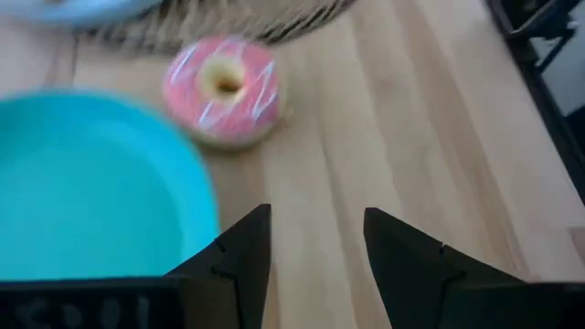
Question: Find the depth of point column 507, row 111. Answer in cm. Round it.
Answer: 25 centimeters

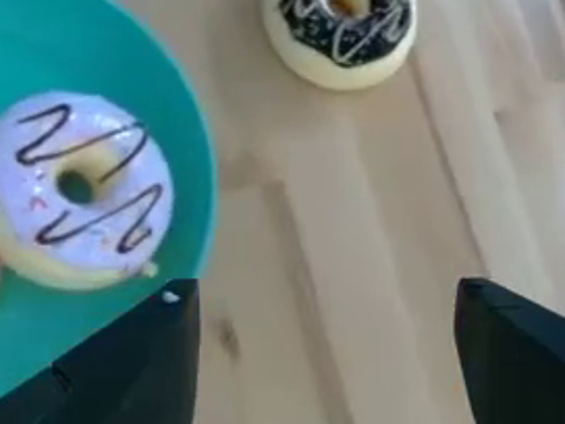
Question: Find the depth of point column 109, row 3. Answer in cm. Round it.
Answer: 30 centimeters

